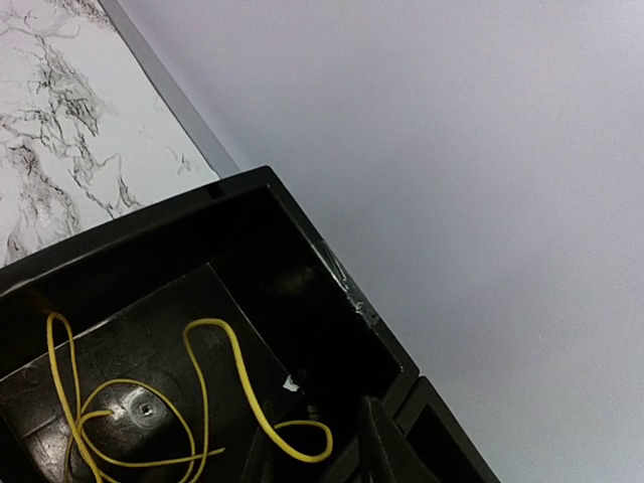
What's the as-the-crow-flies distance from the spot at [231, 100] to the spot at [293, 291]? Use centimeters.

16.2 cm

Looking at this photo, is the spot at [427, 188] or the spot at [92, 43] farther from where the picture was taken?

the spot at [92, 43]

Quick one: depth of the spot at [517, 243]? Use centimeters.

16.6 cm

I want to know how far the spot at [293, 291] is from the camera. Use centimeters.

16.2 cm

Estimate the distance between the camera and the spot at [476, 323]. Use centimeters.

19.8 cm

